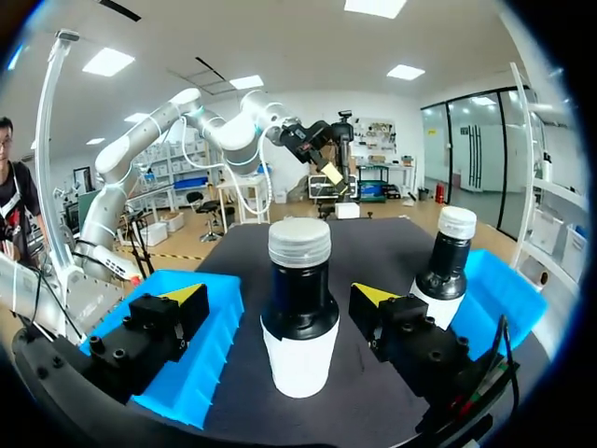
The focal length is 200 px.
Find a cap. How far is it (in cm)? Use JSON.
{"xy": [299, 245], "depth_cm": 10.9}
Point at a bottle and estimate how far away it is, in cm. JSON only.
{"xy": [299, 317], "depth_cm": 11.9}
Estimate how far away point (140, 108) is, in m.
2.88
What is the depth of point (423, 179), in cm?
422.8
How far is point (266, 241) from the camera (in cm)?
57.7
